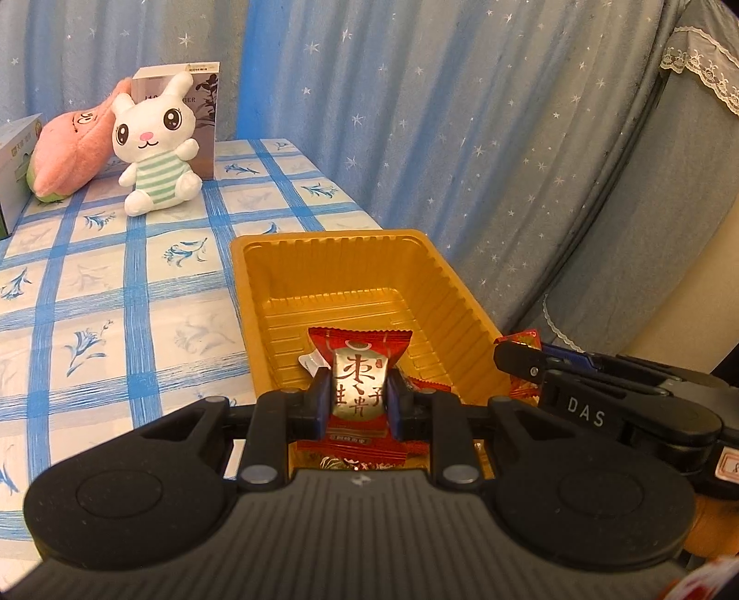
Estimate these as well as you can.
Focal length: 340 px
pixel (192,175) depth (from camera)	0.407 meters
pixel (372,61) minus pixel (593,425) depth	0.520 meters
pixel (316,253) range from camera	0.349 meters
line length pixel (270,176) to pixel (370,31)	0.385 meters
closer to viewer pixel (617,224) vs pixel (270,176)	Pixel (270,176)
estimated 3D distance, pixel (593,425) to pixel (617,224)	1.050 meters
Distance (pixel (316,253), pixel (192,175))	0.222 meters
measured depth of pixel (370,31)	0.569 meters
